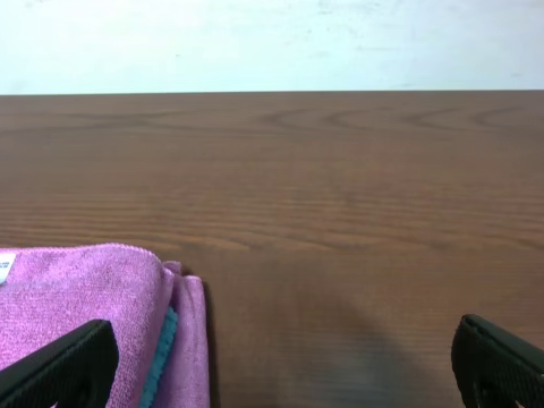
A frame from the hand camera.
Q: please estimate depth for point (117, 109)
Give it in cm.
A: 56.9 centimeters
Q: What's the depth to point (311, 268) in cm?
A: 30.8 centimeters
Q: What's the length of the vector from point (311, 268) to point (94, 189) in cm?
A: 25.6 centimeters
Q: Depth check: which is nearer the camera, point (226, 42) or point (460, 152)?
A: point (460, 152)
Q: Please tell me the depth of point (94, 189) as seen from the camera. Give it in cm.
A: 40.5 centimeters
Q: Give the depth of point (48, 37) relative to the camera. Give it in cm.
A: 57.8 centimeters
